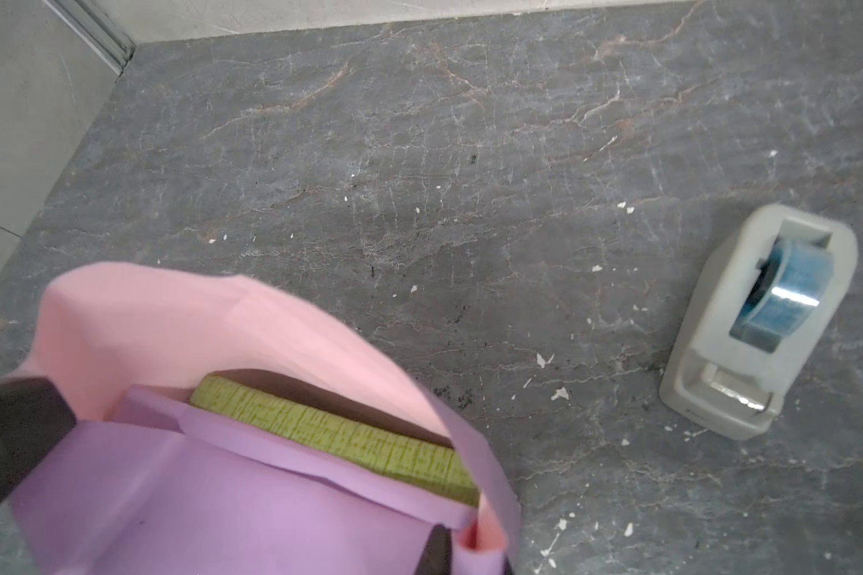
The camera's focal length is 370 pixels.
Query: Quick one: fingertip distance to the tape dispenser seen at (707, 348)?
Result: roughly 0.181 metres
